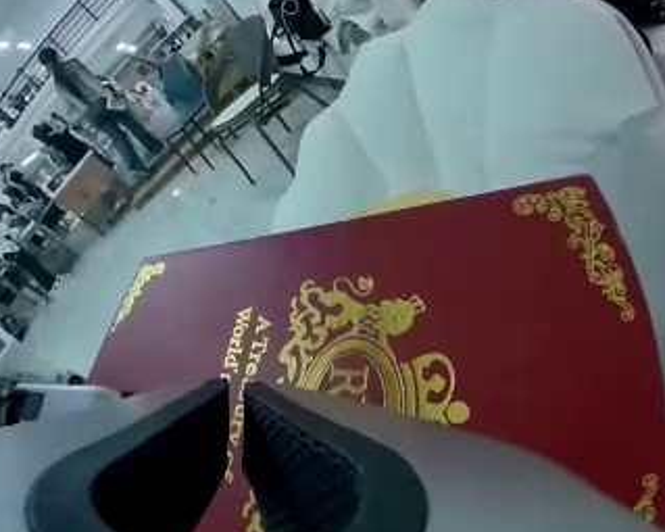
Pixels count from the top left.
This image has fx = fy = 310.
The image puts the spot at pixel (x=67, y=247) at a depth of 3.0 metres.
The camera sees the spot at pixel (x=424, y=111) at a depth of 0.6 metres.
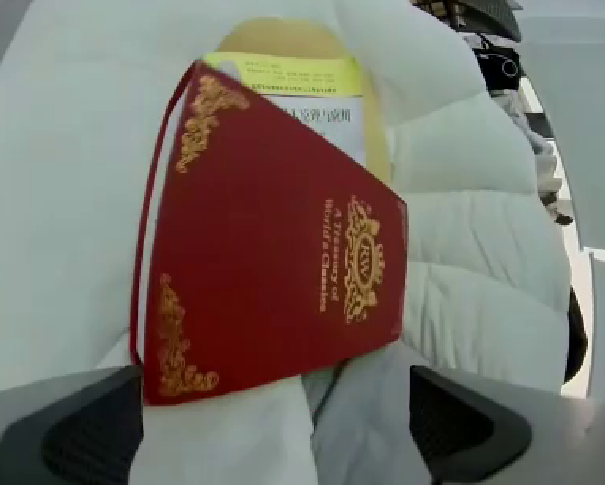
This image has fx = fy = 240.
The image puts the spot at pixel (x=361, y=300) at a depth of 0.2 metres.
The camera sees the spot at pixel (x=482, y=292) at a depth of 0.3 metres.
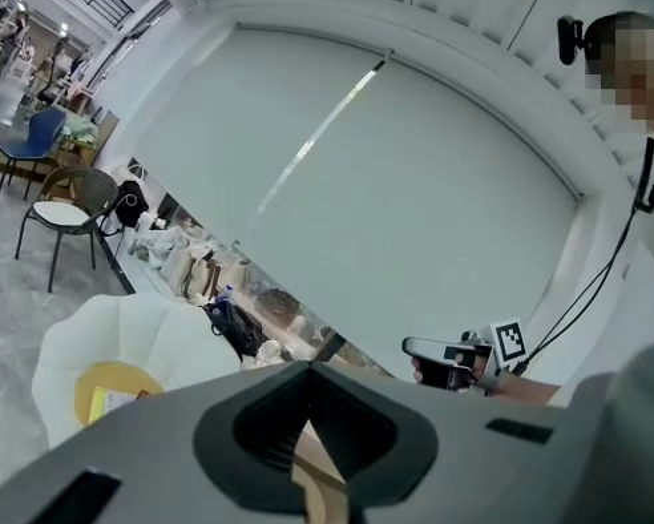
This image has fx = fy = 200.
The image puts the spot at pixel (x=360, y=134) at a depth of 1.1 metres.
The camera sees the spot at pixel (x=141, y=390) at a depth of 0.5 metres.
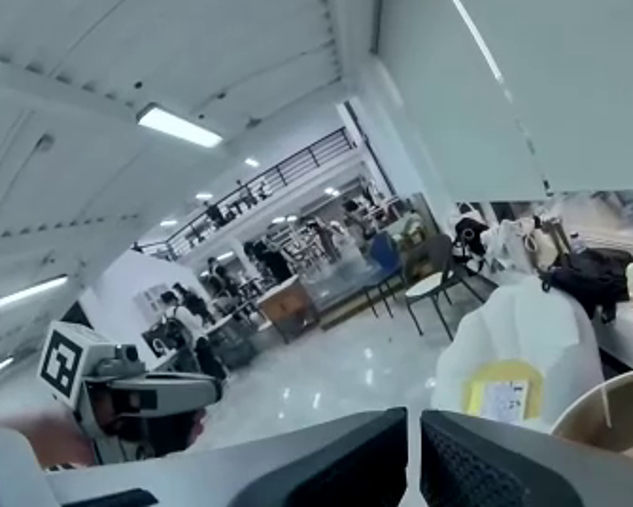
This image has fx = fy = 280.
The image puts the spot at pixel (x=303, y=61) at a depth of 2.9 metres.
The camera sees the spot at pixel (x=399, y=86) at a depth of 2.5 metres.
